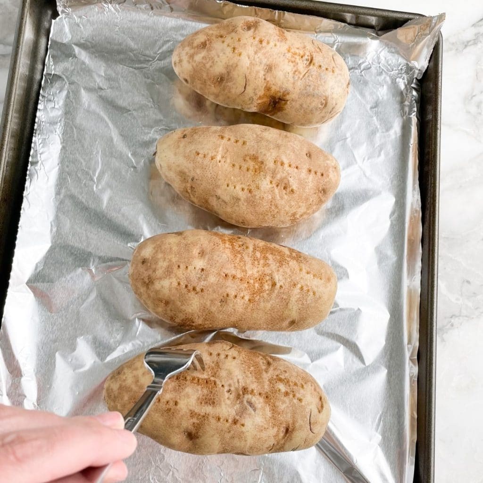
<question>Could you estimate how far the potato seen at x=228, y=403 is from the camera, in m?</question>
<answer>0.441 m</answer>
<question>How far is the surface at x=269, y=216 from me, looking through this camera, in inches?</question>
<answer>19.0 in</answer>
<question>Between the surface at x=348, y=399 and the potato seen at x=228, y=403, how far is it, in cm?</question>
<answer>9.7 cm</answer>
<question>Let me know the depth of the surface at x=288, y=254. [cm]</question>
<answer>47.6 cm</answer>
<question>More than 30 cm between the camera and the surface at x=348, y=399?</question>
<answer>yes</answer>
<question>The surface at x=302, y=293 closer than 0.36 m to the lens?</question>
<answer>no</answer>
